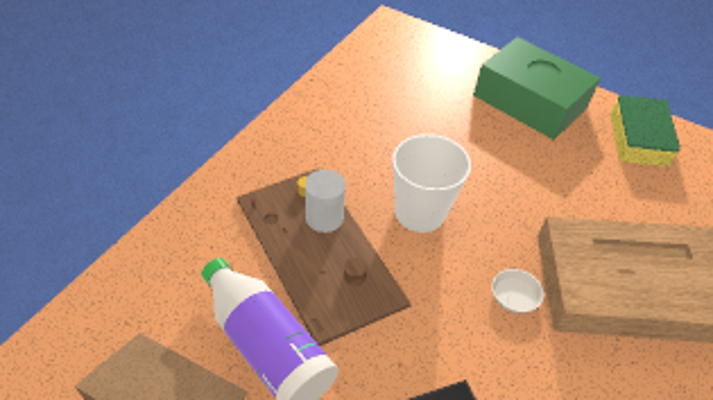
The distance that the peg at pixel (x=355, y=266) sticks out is 0.8 inches.
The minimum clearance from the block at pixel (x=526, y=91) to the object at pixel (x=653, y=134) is 1.2 inches.
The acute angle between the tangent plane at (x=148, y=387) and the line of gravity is 69 deg.
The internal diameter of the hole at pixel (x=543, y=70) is 1.7 inches.
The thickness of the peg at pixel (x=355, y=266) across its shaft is 1.0 inches.
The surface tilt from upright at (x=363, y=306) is 90 deg.
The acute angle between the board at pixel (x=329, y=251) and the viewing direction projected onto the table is 32 deg.
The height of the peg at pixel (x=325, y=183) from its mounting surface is 2.3 inches.
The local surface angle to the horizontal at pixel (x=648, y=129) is 0 deg.
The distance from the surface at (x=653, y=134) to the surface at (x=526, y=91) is 6.4 inches.
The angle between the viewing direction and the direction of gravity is 41 deg.
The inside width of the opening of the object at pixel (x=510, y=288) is 2.0 inches.
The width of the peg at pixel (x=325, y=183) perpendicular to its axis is 1.8 inches.
